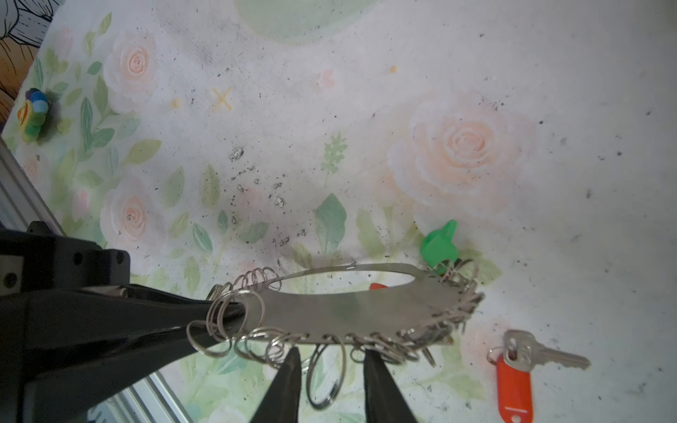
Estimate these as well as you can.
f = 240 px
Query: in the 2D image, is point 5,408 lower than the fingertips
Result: yes
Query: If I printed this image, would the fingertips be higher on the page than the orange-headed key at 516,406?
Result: yes
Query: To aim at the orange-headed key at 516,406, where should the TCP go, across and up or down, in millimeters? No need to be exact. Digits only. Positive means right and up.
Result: (+136, -101)
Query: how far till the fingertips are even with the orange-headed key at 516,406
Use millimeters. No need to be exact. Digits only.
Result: 35
